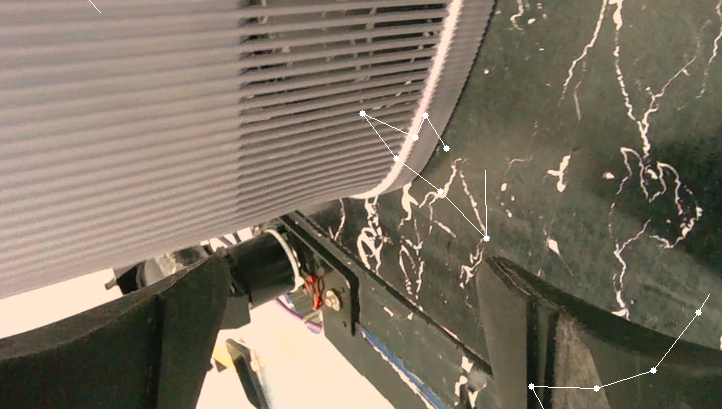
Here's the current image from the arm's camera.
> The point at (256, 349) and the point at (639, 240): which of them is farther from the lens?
the point at (256, 349)
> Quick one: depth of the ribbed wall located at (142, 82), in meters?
0.135 metres
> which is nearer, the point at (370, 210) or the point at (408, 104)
the point at (408, 104)
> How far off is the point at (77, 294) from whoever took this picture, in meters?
0.637 metres
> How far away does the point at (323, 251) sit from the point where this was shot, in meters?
0.388 metres
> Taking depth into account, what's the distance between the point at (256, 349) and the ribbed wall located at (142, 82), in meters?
0.652 metres
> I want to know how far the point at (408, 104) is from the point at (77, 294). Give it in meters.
0.623 metres
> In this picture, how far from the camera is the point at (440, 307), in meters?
0.282 metres
